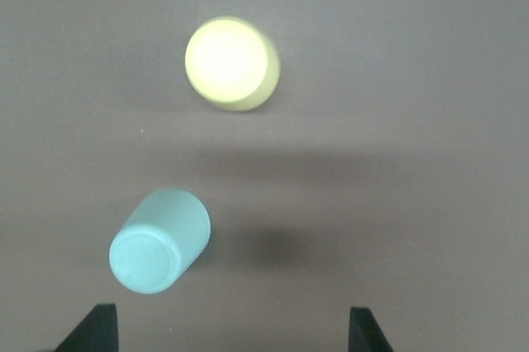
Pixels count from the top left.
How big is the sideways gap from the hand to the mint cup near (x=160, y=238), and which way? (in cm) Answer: 6.4cm left to line up with the mint cup near (x=160, y=238).
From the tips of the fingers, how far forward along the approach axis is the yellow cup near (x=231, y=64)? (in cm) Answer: Looks like 12.0cm.
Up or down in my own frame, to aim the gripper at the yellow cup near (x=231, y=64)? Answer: To aim directly at the yellow cup near (x=231, y=64), the end effector must shift, in its own frame, up.
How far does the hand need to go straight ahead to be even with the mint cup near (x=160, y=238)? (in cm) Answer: 13.3cm in the pointing direction.
